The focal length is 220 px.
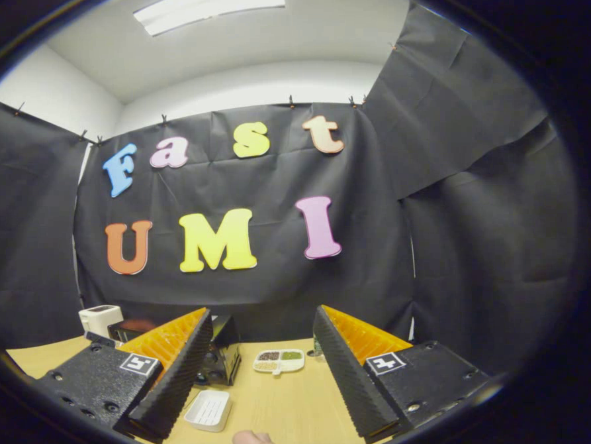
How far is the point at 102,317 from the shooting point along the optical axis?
1.703ft

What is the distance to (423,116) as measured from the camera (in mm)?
635

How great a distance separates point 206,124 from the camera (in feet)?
3.362

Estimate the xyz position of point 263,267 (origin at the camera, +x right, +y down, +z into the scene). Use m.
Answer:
(-0.137, 0.223, 0.896)

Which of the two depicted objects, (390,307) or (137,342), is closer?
(137,342)

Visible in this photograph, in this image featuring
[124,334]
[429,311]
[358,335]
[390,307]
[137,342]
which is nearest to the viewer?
[137,342]

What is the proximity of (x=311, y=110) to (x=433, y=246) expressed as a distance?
41.13 inches

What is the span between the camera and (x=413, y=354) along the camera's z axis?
2.81 inches

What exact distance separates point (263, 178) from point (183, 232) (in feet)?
1.583

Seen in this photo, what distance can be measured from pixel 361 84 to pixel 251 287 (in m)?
2.057

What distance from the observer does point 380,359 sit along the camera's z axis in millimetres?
74

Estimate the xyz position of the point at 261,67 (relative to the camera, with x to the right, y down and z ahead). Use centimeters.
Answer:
(-25.0, -176.4, 158.6)

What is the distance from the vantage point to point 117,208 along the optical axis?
0.846 m

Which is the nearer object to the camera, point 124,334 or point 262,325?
point 124,334

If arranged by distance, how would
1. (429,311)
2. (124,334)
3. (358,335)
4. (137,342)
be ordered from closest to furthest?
(137,342), (358,335), (124,334), (429,311)

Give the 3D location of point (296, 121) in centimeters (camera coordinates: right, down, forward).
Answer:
(2.4, -65.1, 110.7)

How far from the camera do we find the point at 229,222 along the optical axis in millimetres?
940

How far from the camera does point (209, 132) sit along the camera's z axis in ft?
3.358

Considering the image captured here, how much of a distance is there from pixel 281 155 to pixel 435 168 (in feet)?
2.397

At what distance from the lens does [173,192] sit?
3.061 ft

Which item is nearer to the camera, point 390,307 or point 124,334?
point 124,334

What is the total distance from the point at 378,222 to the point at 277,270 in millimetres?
524

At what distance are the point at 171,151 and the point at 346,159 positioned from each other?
3.006 feet
